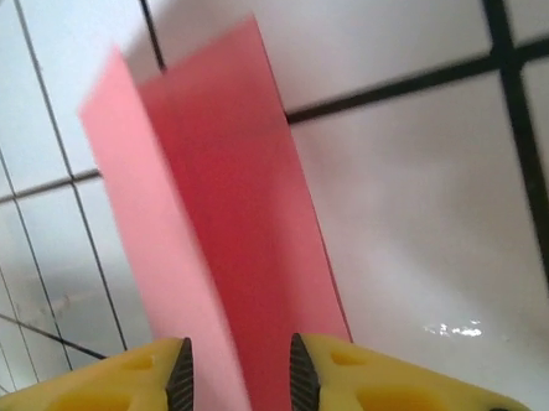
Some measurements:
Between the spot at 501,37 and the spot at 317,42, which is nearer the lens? The spot at 501,37.
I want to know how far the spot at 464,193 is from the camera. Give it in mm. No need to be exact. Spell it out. One hundred millimetres.
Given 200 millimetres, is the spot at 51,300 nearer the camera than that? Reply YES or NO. NO.
